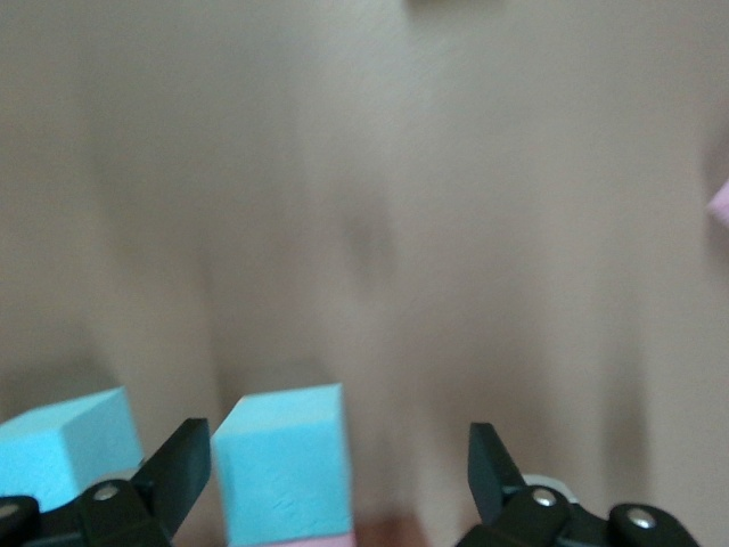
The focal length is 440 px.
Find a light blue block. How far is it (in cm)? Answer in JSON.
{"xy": [279, 447], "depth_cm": 21.1}
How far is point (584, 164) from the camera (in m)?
0.27
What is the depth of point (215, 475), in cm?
27.4
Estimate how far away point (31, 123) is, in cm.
25.2
